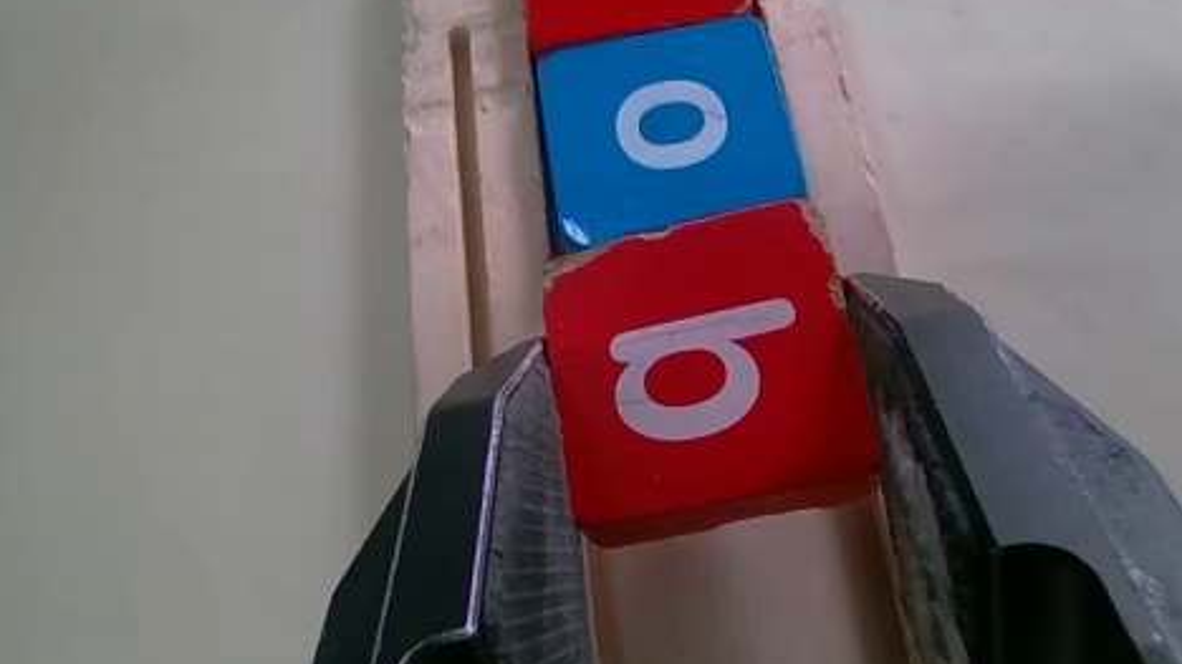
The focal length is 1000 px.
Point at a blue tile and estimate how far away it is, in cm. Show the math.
Location: (665, 127)
Edges: (546, 155), (784, 99)
Size in pixels = sqrt((784 - 546)^2 + (155 - 99)^2) = 244 px
Actual size ≈ 3.1 cm
Depth = focal length * actual size / size in pixels = 1000 * 3.1 / 244 = 12.7 cm
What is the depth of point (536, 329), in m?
0.122
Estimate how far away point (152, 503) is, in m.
0.117
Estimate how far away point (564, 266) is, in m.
0.105
